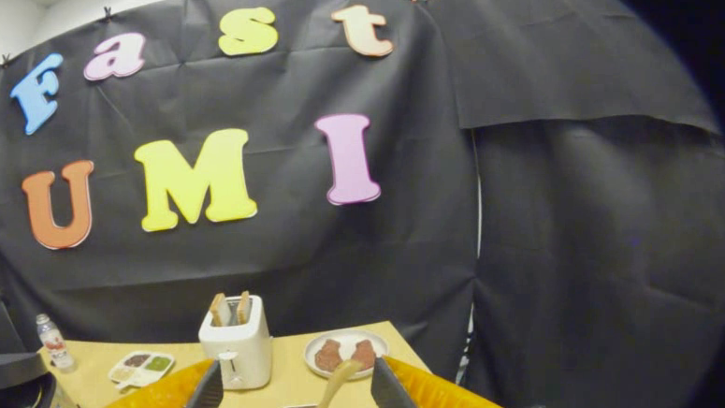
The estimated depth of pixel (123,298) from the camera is 65.0 cm.
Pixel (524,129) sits 81.4 cm from the camera.
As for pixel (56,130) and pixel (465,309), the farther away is pixel (465,309).
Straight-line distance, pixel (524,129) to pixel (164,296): 123.2 cm.
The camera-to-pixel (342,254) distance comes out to 90.3 cm.
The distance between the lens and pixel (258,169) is 84.3 cm.
